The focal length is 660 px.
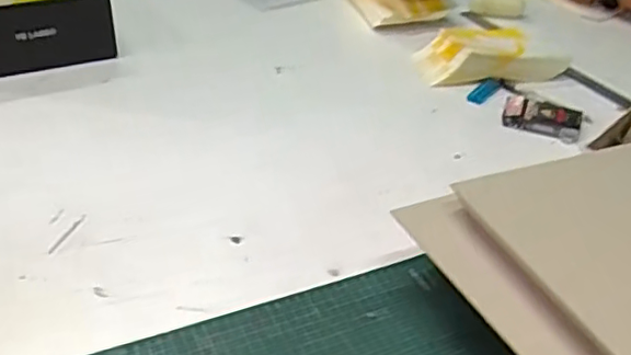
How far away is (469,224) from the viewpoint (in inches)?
22.94

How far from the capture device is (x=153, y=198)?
75.6 centimetres

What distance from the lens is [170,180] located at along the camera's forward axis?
31.28 inches

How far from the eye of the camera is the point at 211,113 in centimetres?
91.7

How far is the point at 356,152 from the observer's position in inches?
32.95

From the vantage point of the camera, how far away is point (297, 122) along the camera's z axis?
0.90 meters

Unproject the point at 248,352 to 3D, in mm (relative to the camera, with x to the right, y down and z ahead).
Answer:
(-58, 149, 563)

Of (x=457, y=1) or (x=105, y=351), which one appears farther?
(x=457, y=1)

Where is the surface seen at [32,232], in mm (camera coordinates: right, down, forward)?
(-293, 57, 683)

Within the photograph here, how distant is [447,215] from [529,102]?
0.39m

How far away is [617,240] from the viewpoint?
1.737 feet

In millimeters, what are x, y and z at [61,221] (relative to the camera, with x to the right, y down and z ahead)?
(-269, 47, 698)

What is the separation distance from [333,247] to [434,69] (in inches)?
16.48

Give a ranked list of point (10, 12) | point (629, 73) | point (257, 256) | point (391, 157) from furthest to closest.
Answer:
point (629, 73)
point (10, 12)
point (391, 157)
point (257, 256)

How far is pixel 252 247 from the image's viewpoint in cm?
68.6

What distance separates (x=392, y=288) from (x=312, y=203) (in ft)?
0.53

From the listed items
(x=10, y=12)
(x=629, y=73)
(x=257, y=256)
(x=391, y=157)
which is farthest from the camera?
(x=629, y=73)

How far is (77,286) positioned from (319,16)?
2.312 feet

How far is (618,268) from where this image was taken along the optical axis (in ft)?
1.72

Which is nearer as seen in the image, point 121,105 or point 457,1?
point 121,105

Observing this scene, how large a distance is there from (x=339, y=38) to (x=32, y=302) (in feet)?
2.23

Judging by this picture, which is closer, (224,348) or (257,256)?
(224,348)

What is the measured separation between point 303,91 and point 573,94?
38.6cm
